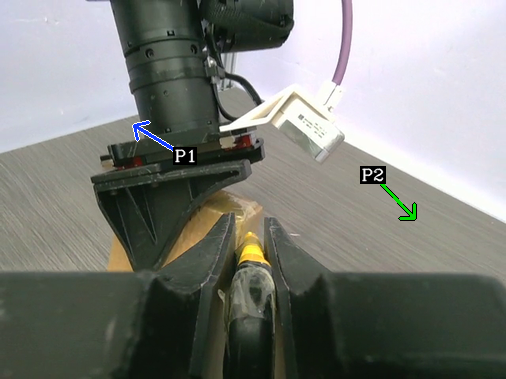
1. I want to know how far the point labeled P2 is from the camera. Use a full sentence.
From where the picture was taken, the point labeled P2 is about 53.4 centimetres away.
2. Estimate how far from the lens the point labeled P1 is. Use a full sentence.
Measured from the camera, the point labeled P1 is 61.3 centimetres away.
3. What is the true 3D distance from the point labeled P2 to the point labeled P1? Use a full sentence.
Measured point to point, the point labeled P2 and the point labeled P1 are 55.1 centimetres apart.
